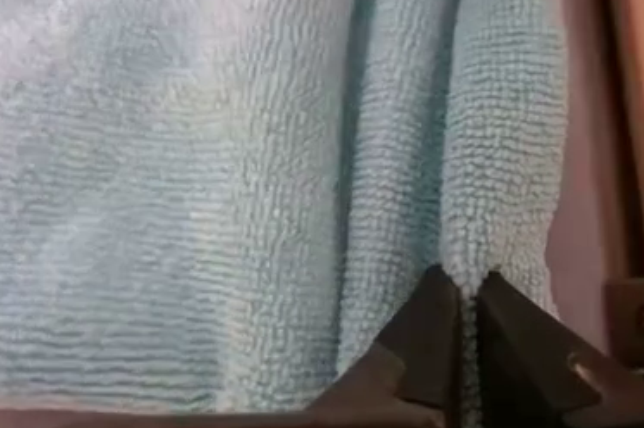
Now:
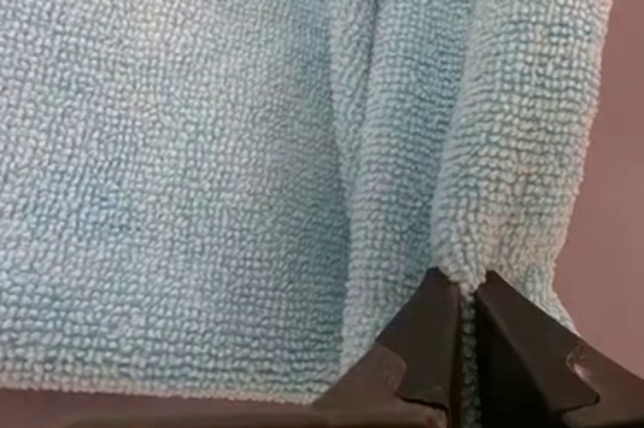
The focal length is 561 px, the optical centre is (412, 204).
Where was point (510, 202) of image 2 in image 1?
moved
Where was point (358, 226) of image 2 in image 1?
moved
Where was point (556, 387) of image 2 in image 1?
on the gripper
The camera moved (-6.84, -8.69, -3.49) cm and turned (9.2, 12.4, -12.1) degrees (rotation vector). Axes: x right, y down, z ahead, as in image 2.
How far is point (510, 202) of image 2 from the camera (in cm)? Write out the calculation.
In image 1: it moved, so can't triangulate
Depth by eye ≈ 10.7 cm
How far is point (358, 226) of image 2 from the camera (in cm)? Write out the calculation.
In image 1: it moved, so can't triangulate
Depth by eye ≈ 11.8 cm
